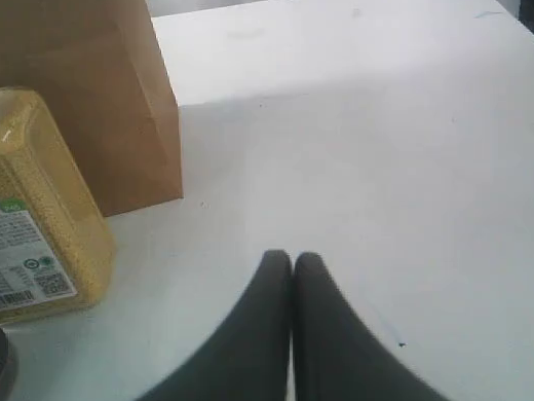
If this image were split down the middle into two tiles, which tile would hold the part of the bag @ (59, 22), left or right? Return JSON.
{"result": "left"}

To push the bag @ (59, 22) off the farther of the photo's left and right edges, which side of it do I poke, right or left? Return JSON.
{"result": "left"}

